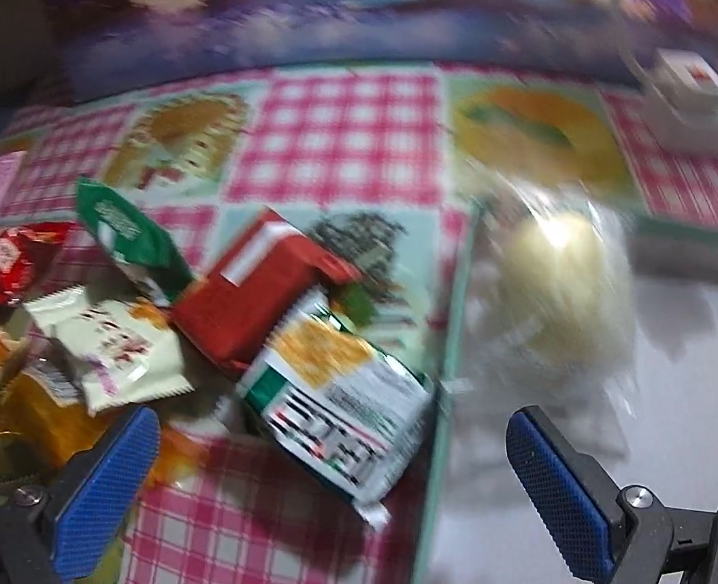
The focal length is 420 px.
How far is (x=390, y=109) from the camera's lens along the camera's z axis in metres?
0.250

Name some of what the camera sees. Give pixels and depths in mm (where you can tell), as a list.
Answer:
- red box (254, 294): 171 mm
- clear-wrapped pale bun (561, 294)
- white packet (118, 349): 152 mm
- white tray (708, 433)
- green-and-white packet (343, 410): 144 mm

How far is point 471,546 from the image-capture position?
13.4cm

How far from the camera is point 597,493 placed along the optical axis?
0.230 ft

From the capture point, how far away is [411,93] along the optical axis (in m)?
0.256

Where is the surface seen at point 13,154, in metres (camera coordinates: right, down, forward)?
(-0.327, -0.131, 0.281)

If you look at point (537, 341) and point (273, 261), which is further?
point (273, 261)

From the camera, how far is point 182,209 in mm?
232

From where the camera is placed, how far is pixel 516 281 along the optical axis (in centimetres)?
14.7

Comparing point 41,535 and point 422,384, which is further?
point 422,384

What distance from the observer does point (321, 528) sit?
0.481 ft

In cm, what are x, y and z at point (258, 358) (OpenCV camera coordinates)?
(-4.1, 2.7, 16.5)

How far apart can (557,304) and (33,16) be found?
0.648m

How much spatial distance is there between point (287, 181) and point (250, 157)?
3.7 cm

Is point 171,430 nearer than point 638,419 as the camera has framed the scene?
No

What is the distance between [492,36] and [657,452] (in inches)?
10.74

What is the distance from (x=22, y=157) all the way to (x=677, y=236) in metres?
0.521

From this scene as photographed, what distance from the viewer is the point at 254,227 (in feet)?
0.612
